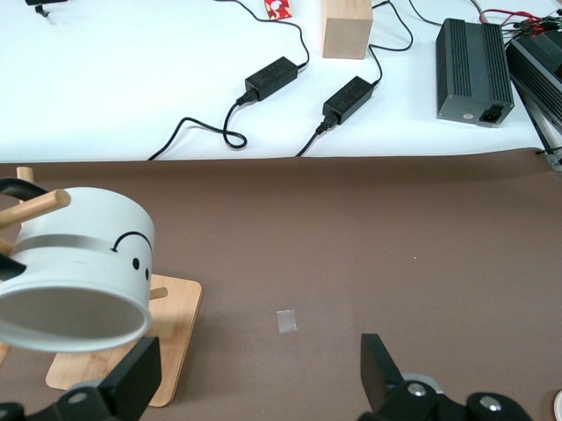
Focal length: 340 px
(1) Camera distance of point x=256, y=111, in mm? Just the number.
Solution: 665
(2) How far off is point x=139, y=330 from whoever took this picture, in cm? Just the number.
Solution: 24
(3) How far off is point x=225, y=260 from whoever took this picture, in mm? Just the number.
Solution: 510
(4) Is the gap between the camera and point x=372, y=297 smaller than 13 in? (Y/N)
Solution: N.
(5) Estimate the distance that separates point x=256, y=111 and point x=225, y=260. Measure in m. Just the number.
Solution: 0.31
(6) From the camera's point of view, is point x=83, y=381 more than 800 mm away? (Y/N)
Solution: N.
